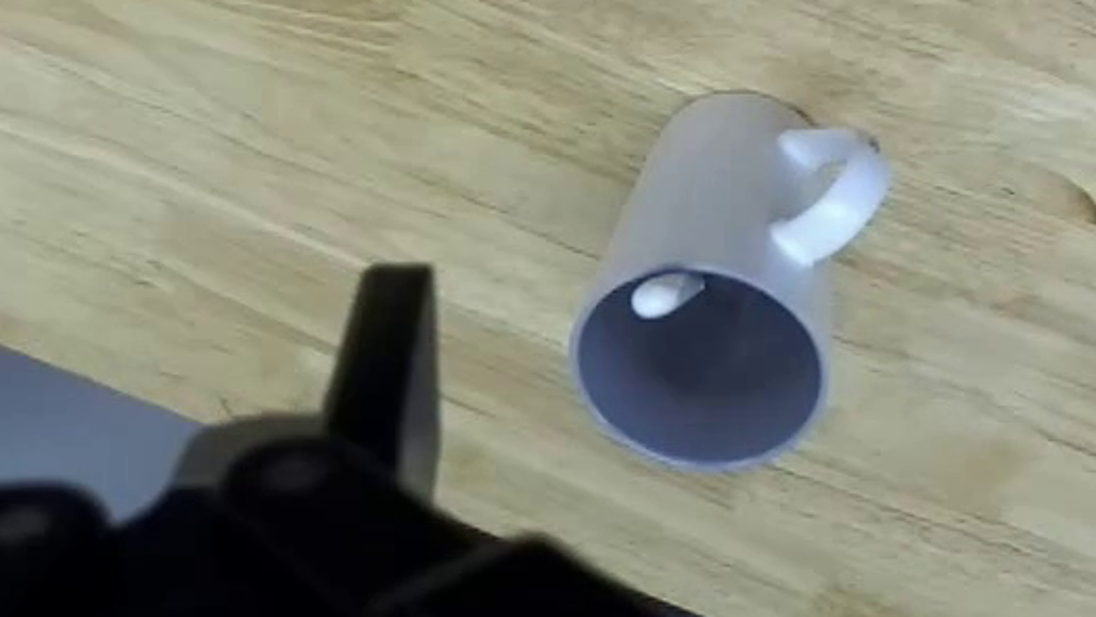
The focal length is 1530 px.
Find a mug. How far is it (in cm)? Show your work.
Location: (762, 187)
Edge pixels: (614, 238), (828, 323)
Apparent size = √((828 − 614)² + (323 − 238)²) = 230 px
Actual size ≈ 7.4 cm
Depth = focal length × actual size / apparent size = 1530 × 7.4 / 230 = 49.2 cm
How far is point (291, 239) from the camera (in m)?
0.669
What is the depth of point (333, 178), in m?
0.647
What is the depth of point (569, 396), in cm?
68.1
